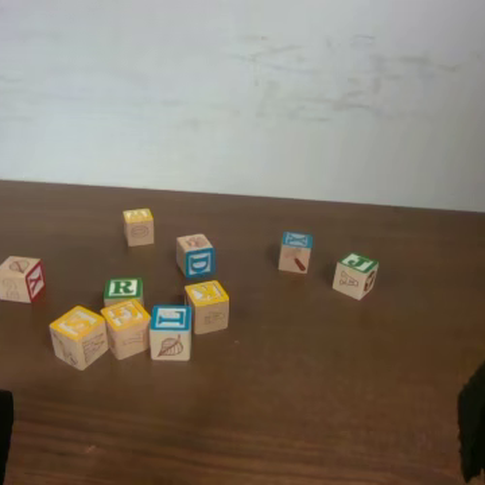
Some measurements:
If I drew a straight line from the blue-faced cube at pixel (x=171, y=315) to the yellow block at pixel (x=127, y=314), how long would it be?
Going straight from the blue-faced cube at pixel (x=171, y=315) to the yellow block at pixel (x=127, y=314) covers 35 mm.
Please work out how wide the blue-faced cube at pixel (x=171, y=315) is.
The width of the blue-faced cube at pixel (x=171, y=315) is 30 mm.
